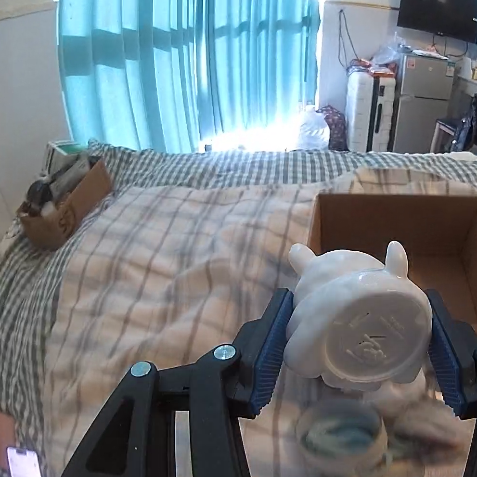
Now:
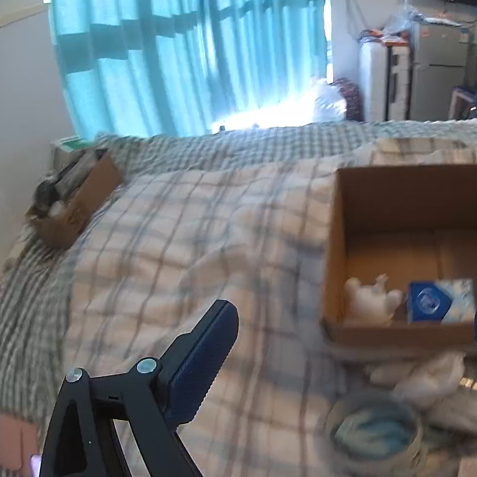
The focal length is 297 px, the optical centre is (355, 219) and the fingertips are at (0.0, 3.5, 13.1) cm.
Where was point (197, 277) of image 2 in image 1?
[182, 286]
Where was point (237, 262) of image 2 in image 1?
[220, 275]
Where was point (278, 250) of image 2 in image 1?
[259, 266]
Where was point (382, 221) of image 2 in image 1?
[357, 245]
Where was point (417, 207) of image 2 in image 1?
[390, 233]
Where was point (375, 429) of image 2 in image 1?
[343, 434]
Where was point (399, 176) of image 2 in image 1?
[376, 204]
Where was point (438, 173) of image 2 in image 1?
[413, 202]
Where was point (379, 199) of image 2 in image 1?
[355, 224]
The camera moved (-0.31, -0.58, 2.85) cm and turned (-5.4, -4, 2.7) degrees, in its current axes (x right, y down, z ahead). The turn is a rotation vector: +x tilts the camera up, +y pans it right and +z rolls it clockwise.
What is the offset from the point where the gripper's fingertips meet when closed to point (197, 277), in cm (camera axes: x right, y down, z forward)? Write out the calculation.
In image 1: (182, 286)
Lens distortion: too large to triangulate
Depth ≈ 30.0 cm
Right of the camera ≈ -18.1 cm
Down from the camera ≈ 6.5 cm
Offset = (right, down, depth) − fingertips = (-18.1, 6.5, 30.0) − (0.0, 3.5, 13.1) = (-18.1, 3.0, 16.9) cm
Between the fingers? no
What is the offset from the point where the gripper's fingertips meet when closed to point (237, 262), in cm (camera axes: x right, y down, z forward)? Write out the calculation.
In image 1: (220, 275)
Lens distortion: too large to triangulate
Depth ≈ 30.5 cm
Right of the camera ≈ -13.0 cm
Down from the camera ≈ 4.7 cm
Offset = (right, down, depth) − fingertips = (-13.0, 4.7, 30.5) − (0.0, 3.5, 13.1) = (-13.0, 1.2, 17.4) cm
Between the fingers? no
